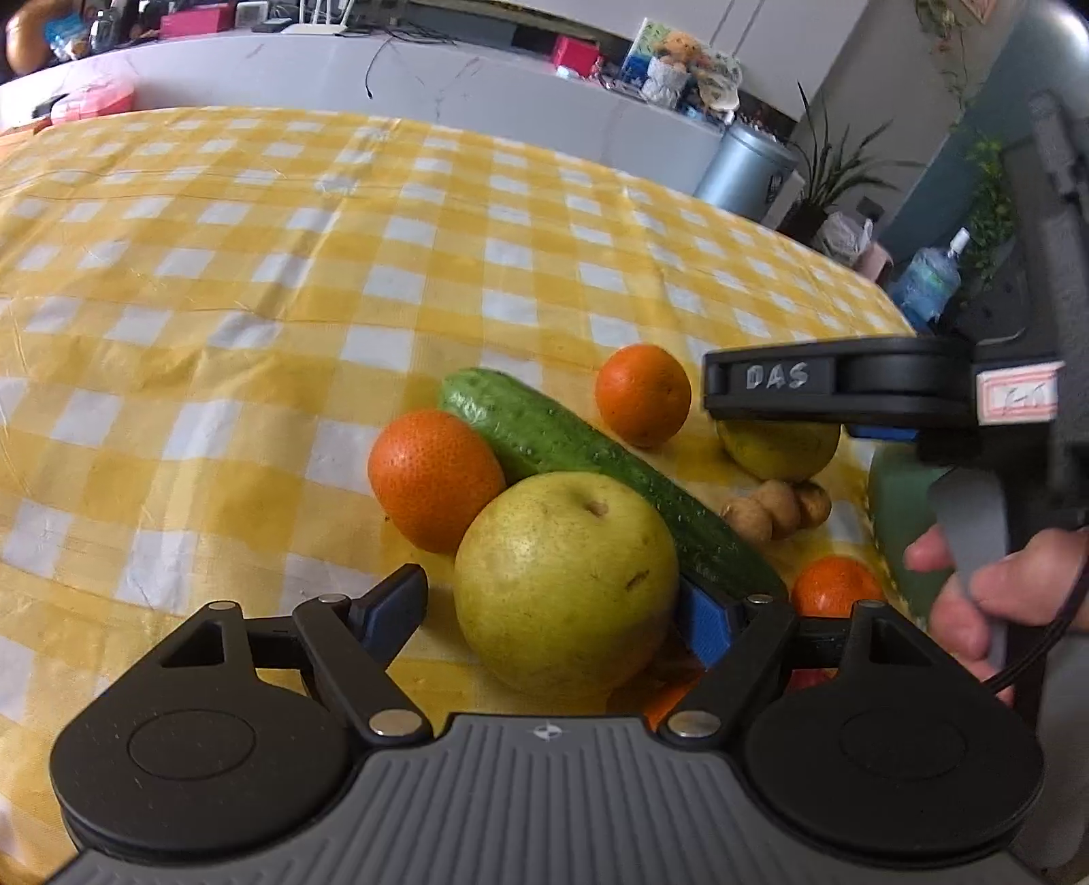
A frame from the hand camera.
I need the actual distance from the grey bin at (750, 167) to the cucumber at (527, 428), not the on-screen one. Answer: About 1.526 meters
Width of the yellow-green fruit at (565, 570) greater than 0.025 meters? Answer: Yep
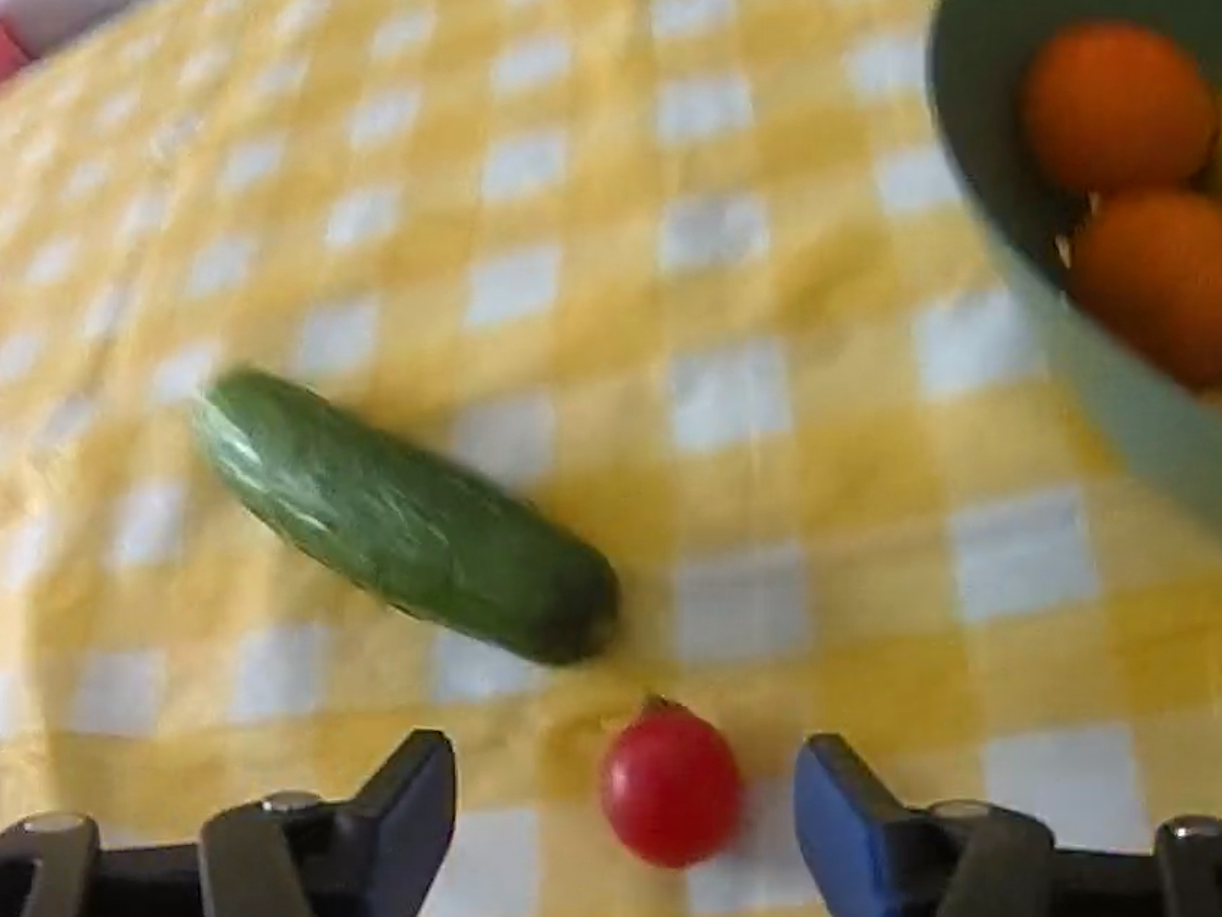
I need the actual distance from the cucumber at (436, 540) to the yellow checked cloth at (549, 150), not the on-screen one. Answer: About 0.159 meters
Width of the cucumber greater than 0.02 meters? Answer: Yep
